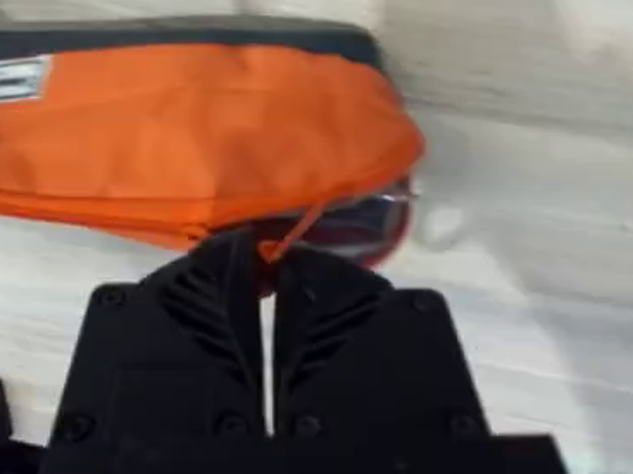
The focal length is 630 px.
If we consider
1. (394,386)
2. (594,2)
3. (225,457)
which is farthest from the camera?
(594,2)

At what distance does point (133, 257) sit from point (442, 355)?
0.247m

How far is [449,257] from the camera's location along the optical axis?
0.332 meters

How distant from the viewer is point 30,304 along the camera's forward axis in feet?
1.277

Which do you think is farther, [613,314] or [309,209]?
[613,314]

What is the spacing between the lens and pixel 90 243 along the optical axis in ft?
1.168

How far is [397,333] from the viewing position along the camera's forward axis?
160 mm

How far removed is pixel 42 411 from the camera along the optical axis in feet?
1.470

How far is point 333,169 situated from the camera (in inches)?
8.22

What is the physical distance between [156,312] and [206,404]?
33mm

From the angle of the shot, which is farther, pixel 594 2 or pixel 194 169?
pixel 594 2

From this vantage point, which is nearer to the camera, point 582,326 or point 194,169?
point 194,169

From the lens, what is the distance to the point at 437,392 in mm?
141

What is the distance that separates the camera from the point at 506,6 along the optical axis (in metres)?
0.259

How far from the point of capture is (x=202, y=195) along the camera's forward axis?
210 mm

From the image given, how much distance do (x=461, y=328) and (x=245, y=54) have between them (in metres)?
0.198

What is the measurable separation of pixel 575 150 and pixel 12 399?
40.0 cm

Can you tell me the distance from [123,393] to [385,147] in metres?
0.125

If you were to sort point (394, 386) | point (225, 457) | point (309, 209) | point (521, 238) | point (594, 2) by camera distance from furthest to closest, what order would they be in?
1. point (521, 238)
2. point (594, 2)
3. point (309, 209)
4. point (394, 386)
5. point (225, 457)

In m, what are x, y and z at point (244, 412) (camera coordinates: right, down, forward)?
(-0.016, 0.037, 0.135)

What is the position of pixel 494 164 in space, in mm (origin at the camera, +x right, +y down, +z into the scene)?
(82, -34, 299)

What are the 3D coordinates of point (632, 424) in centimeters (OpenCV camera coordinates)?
(17.9, 10.7, 38.1)

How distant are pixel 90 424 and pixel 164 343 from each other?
2.7 cm
